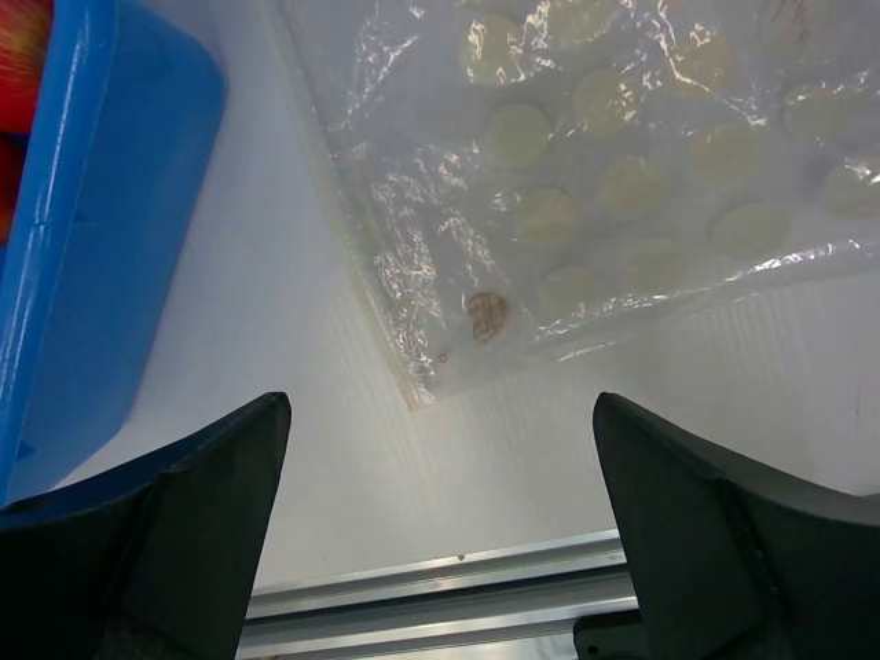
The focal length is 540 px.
### What forward distance along the tool axis separates the fingertips from the blue tray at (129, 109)? Tell me briefly.
12.3 centimetres in the pointing direction.

### How far do I need to slide sideways to line up with the blue tray? Tell me briefly.
Should be 12.2 centimetres left.

